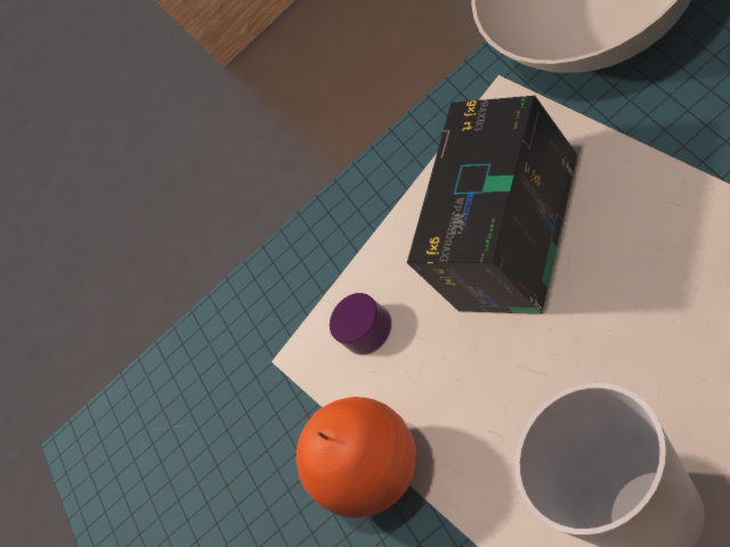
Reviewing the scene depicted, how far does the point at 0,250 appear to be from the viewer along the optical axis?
2714 millimetres

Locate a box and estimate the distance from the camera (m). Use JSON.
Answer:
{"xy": [494, 206], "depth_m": 0.760}

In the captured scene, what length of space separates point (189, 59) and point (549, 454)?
2163 mm

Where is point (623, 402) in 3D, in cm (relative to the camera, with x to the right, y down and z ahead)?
(14.1, 7.1, 62.8)

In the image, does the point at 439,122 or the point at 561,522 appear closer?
the point at 561,522

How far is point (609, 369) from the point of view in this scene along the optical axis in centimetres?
75.3

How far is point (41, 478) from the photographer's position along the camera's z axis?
2.289 metres

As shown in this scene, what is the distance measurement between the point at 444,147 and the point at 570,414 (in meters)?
0.240

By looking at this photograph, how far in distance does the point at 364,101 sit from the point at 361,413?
1.600 metres

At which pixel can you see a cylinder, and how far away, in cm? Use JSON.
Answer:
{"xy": [359, 324], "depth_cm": 84.9}

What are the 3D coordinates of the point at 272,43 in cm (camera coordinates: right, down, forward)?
(-20.5, -50.7, 253.4)

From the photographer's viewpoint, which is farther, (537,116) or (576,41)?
(576,41)

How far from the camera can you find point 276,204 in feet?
7.527

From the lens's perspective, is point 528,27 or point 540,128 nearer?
point 540,128

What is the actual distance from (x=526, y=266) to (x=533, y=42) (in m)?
0.211

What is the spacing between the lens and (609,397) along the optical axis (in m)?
0.629

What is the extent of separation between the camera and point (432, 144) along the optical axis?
92.7cm

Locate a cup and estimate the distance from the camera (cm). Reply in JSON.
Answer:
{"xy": [607, 471], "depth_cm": 69.1}

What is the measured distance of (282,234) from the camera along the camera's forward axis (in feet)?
3.181

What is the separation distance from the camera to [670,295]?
75.5cm
